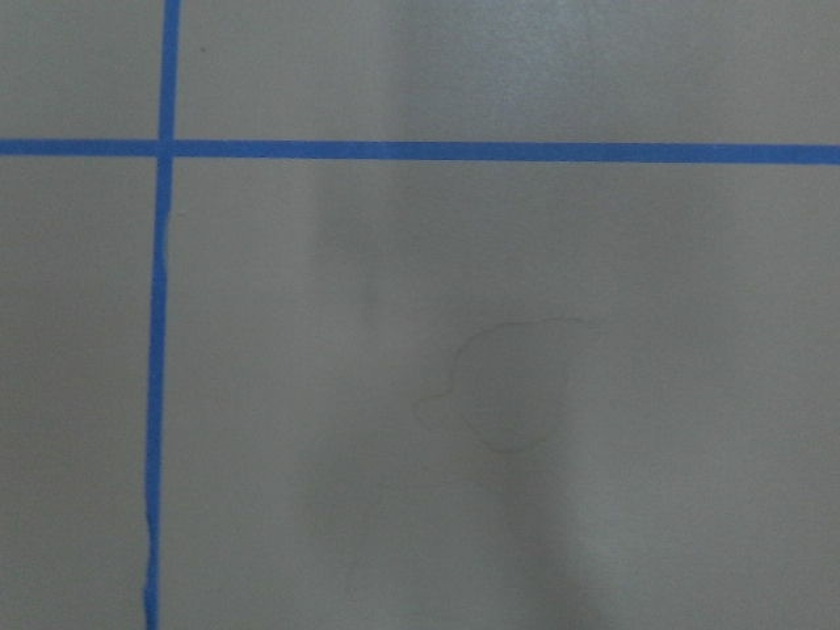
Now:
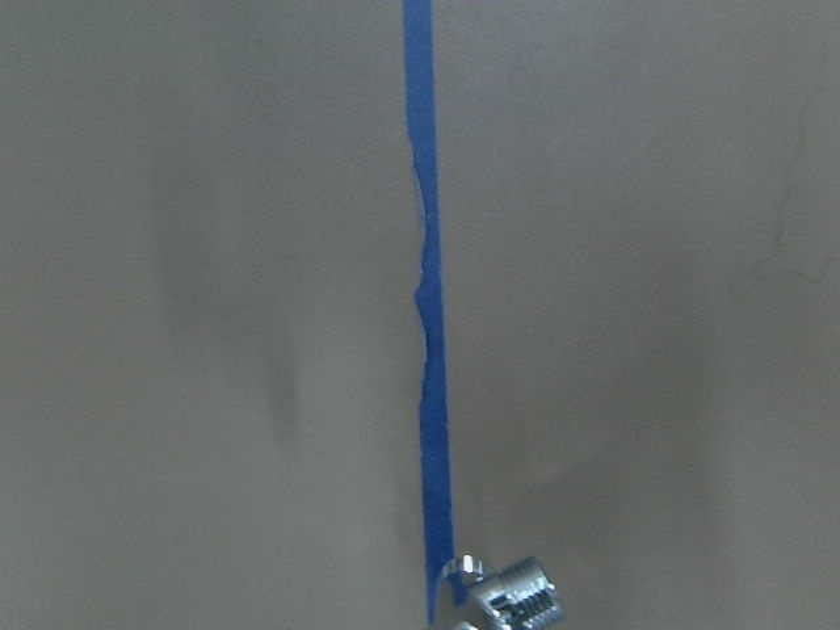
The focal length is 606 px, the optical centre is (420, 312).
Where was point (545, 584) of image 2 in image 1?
out of view
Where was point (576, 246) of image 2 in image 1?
[227, 572]
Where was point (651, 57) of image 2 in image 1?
[279, 472]
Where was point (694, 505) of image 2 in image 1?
out of view
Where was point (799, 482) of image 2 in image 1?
out of view
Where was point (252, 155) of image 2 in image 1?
[61, 487]
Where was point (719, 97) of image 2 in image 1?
[313, 502]
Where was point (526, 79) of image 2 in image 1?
[211, 472]
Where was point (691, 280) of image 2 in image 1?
[286, 603]
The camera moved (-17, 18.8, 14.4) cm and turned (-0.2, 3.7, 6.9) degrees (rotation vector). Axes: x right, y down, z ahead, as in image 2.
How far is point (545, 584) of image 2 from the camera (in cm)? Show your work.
In image 1: out of view, so can't triangulate
Depth by eye ≈ 16.9 cm
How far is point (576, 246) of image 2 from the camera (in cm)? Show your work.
In image 1: (227, 572)
Lens distortion: small
With the camera's turn undone = (227, 572) rotated by (0.2, -3.7, -6.9) degrees = (217, 599)
Disparity in x = 217 - 576 = -359 px
Pixels from centre = 217 - 420 = -203 px
Depth = (focal length * move right - pixels from centre * move ahead) / disparity = (606 * (-17) - (-203) * 14.4) / (-359) = (-10302 - (-2923.2)) / (-359) = -7378.8 / (-359) = 20.6 cm
